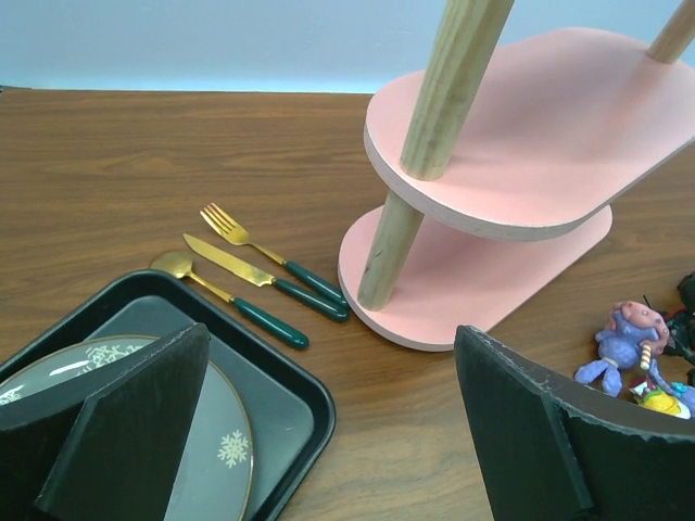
Prompt: please estimate depth for the pink shelf at (x=543, y=130)
Response: I'd say 321 mm.

Prompt: Measure how much further back the spot at pixel (x=456, y=64) is relative to the spot at pixel (x=477, y=446).
Response: Around 83 mm deeper.

Prompt: The spot at pixel (x=27, y=323) is how far from the camera?
Response: I'd say 370 mm.

Prompt: What's the distance to the spot at pixel (x=616, y=300) from the camera position?
Response: Looks like 487 mm.

Prompt: Depth estimate for the spot at pixel (x=597, y=462), please.
Response: Its depth is about 65 mm.

